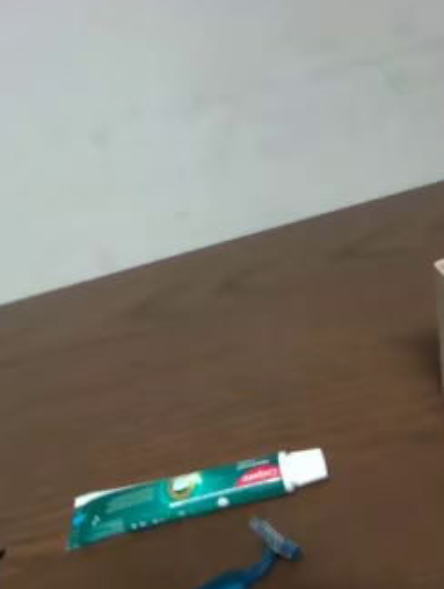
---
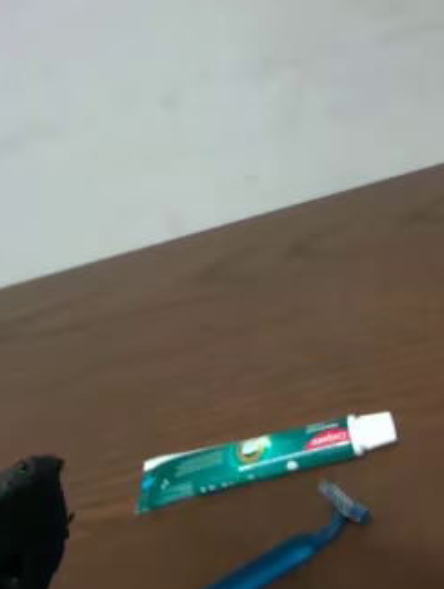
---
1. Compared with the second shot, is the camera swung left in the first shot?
no
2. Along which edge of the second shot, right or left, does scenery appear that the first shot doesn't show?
left
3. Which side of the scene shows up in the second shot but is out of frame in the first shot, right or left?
left
